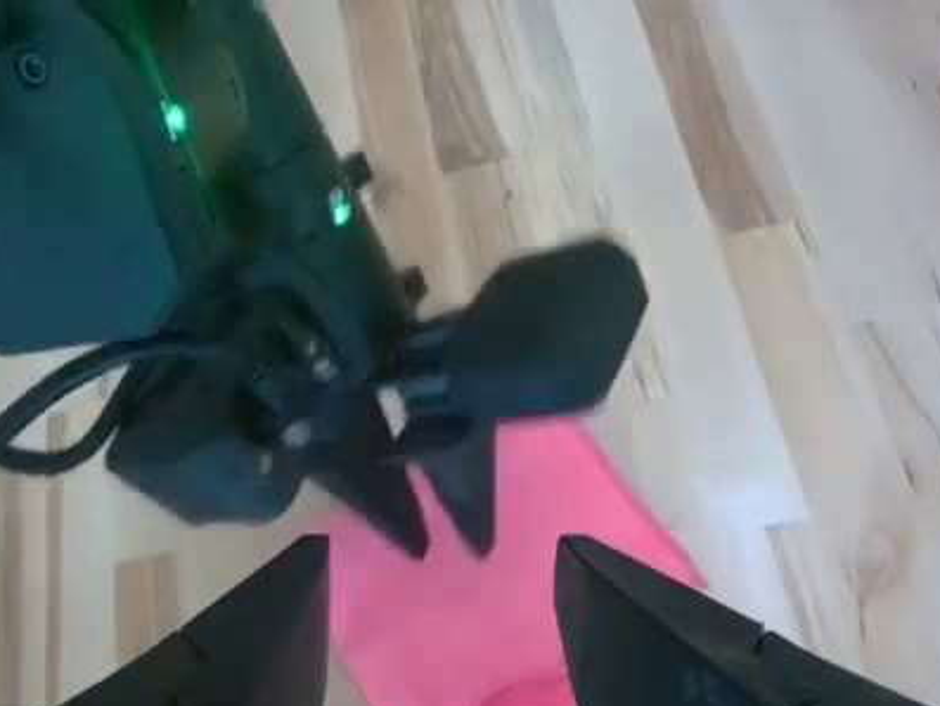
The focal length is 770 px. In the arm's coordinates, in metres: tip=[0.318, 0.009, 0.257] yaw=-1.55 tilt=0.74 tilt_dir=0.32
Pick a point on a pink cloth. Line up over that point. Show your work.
Pink cloth: pixel (443, 624)
Where the gripper would land: (541, 660)
Offset right in the image ≈ -0.045 m
Offset up in the image ≈ 0.017 m
Image right, in the arm's axes = (cos(yaw), sin(yaw)) = (cos(-1.55), sin(-1.55)) = (0.021, -1.000)
Image up, in the arm's axes = (-sin(yaw), cos(yaw)) = (1.000, 0.021)
Move = offset right · image right + offset up · image up = -0.045 · (0.021, -1.000) + 0.017 · (1.000, 0.021) = (0.016, 0.045) m
Target = tip + move = (0.318, 0.009) + (0.016, 0.045) = (0.334, 0.054) m
Distance to move = √(0.016² + 0.045²) = 0.048 m
Lined up to begin with (within 0.02 m)? 0.048 ≥ 0.02, so no
